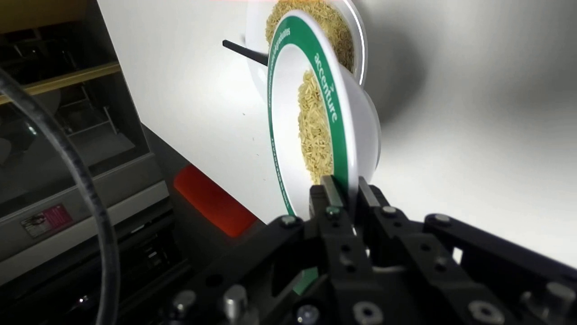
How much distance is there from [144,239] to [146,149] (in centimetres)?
165.2

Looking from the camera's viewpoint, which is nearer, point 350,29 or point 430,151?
point 350,29

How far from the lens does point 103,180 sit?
435.1cm

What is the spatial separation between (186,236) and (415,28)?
579.4 cm

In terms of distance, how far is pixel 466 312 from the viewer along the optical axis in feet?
0.227

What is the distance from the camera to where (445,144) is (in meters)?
0.351

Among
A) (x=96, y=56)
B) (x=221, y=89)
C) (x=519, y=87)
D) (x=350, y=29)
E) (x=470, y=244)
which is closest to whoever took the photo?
(x=470, y=244)

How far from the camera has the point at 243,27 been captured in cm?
52.1

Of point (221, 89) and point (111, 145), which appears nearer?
point (221, 89)

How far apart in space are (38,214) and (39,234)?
0.974 ft

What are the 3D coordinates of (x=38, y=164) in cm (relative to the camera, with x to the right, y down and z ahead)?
(-316.1, 3.1, 398.4)

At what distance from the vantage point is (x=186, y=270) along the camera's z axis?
6.313 meters

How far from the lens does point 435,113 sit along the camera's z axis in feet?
1.129

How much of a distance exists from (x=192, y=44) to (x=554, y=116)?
0.635m

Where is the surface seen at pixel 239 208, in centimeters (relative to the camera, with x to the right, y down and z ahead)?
(-14.7, 15.4, 102.6)

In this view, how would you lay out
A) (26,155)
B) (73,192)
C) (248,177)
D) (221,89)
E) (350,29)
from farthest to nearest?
(73,192) > (26,155) > (248,177) > (221,89) > (350,29)

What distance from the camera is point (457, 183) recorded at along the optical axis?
1.187 ft

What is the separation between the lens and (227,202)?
106.7cm

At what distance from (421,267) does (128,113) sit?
198.73 inches

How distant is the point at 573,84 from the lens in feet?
0.815

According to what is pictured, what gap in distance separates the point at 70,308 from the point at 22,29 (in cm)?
414.5

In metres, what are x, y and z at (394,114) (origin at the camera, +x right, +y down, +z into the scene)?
(0.137, -0.059, 0.383)

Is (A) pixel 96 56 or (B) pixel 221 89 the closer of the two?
(B) pixel 221 89
